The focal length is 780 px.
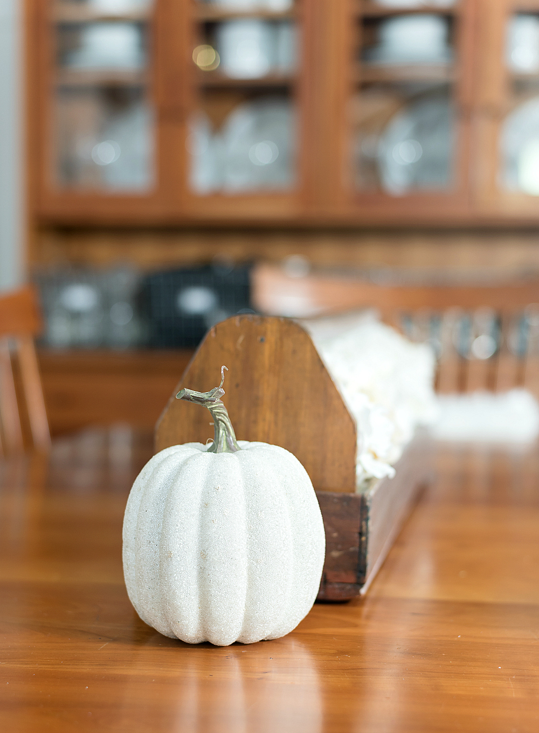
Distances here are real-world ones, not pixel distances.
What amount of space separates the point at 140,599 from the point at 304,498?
4.3 inches

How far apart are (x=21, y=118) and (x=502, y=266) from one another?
5.62 ft

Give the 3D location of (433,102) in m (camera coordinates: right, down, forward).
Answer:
(0.52, -0.84, 2.49)

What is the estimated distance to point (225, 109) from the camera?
103 inches

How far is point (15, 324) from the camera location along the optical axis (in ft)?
4.48

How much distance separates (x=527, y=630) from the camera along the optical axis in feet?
1.63

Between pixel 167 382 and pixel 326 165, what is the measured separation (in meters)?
0.84

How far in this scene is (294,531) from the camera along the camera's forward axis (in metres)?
0.45

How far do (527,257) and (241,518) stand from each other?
8.00 ft

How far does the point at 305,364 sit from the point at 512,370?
5.52 ft

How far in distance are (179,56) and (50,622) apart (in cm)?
232

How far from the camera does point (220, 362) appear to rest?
0.54 meters

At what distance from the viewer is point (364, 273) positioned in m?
2.55

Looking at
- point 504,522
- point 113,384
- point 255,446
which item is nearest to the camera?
point 255,446

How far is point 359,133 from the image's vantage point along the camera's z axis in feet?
8.32

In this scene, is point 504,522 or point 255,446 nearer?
point 255,446

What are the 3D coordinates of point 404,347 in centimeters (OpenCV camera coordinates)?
(15, -2, 89)

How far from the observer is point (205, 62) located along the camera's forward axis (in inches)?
99.7

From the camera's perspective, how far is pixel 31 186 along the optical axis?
260 cm

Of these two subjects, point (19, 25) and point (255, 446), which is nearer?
point (255, 446)

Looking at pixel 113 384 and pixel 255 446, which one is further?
pixel 113 384

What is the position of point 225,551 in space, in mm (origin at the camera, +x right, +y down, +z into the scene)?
(-24, 101, 428)

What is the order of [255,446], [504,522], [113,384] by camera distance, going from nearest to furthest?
[255,446]
[504,522]
[113,384]
